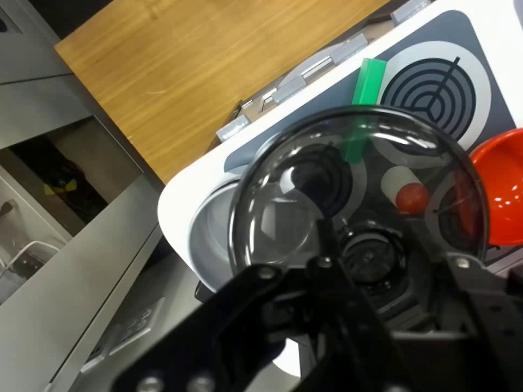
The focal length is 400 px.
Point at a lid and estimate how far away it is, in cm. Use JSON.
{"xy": [380, 210], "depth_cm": 18.7}
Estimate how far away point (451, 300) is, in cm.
11.5
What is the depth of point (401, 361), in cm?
7.7
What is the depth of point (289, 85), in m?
0.422
